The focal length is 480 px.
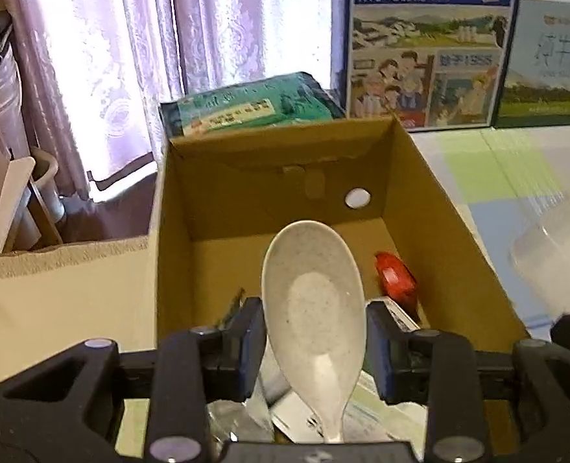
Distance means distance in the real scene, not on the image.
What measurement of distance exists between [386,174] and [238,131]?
0.514 feet

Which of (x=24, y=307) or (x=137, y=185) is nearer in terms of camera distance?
(x=24, y=307)

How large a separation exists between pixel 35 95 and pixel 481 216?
143.4 centimetres

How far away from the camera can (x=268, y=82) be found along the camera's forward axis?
2.111 feet

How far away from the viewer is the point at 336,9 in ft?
1.72

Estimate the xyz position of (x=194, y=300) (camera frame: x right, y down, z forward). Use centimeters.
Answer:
(-8.5, 6.5, 44.7)

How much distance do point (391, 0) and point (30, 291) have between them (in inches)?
30.47

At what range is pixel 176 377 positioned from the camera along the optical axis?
0.276 ft

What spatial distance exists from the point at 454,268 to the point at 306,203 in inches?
7.09

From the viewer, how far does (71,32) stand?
1.34m

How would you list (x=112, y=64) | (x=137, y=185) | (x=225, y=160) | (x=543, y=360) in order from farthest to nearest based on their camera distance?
(x=137, y=185), (x=112, y=64), (x=225, y=160), (x=543, y=360)

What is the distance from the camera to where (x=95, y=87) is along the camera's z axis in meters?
1.49

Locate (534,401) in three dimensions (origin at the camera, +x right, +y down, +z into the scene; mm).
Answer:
(43, 31, 73)

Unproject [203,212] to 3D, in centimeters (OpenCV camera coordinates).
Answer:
(-8.1, -1.8, 47.4)

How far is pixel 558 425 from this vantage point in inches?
2.37

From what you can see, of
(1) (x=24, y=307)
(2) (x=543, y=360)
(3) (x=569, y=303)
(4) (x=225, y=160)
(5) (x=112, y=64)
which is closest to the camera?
(2) (x=543, y=360)

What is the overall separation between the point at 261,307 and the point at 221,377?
39mm

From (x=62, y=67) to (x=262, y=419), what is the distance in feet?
4.78

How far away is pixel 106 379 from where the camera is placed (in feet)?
0.28

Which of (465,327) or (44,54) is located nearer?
(465,327)

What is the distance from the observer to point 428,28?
525 mm

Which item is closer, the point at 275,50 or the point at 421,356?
the point at 421,356

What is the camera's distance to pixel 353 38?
1.731 ft
